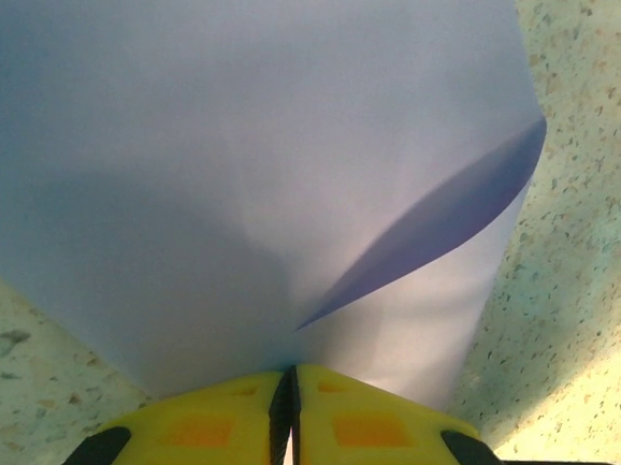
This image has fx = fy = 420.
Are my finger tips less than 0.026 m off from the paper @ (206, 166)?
nope
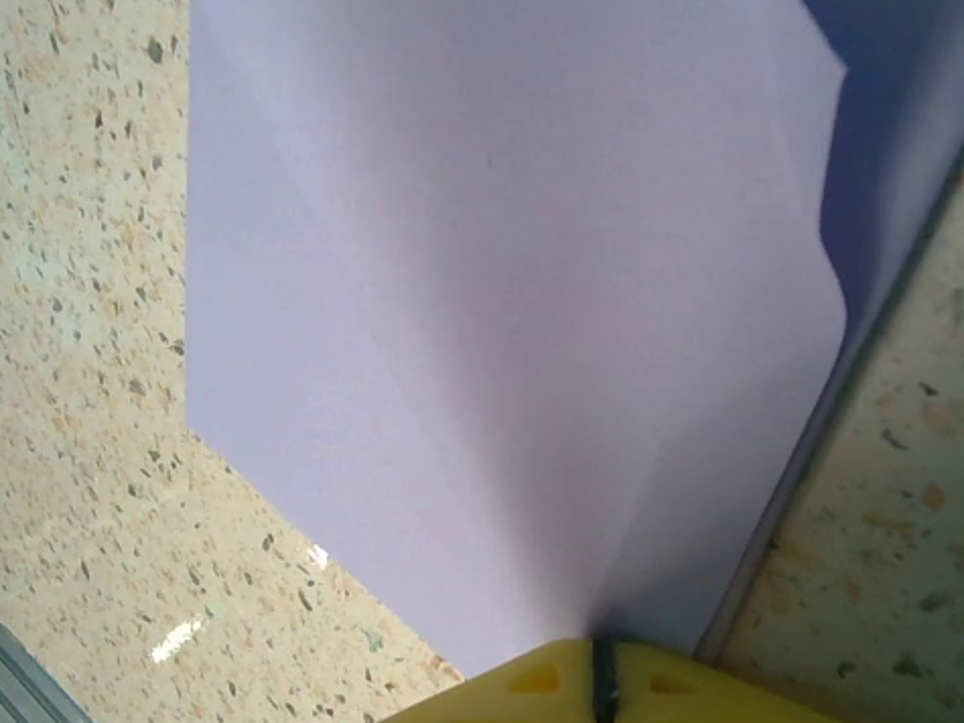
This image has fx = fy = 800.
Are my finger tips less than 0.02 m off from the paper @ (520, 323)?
nope
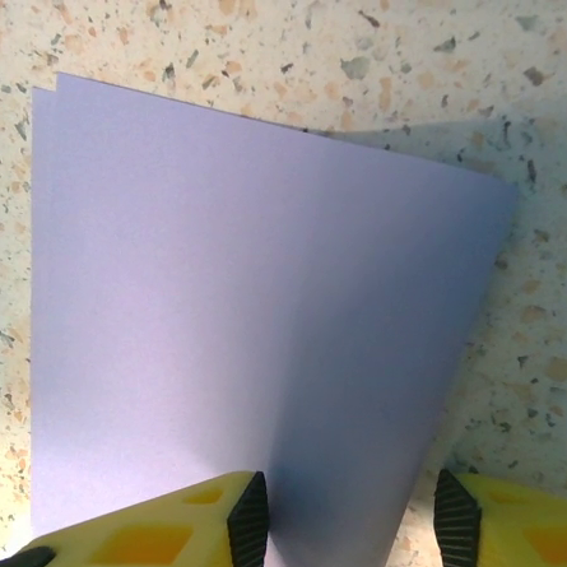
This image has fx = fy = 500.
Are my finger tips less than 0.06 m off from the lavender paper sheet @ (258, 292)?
yep
